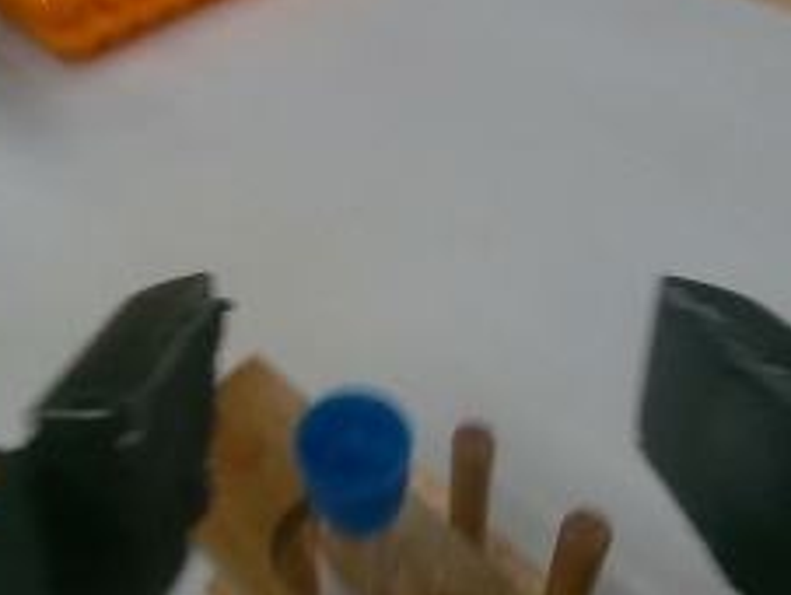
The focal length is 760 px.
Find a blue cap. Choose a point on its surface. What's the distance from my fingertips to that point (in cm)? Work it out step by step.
Where the fingertips would meet: at (415, 348), depth: about 11.2 cm
Blue cap: at (355, 439), depth: about 10.3 cm
Ahead = object depth - fingertip depth = 10.3 - 11.2 = -0.9 cm
Right of the fingertips: about -0.9 cm
Down from the fingertips: about 1.2 cm
Total distance = sqrt(ahead^2 + right^2 + down^2) = sqrt((-0.9)^2 + (-0.9)^2 + 1.2^2) = 1.7 cm
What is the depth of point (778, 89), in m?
0.356
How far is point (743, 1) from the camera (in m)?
0.411
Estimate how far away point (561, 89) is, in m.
0.373
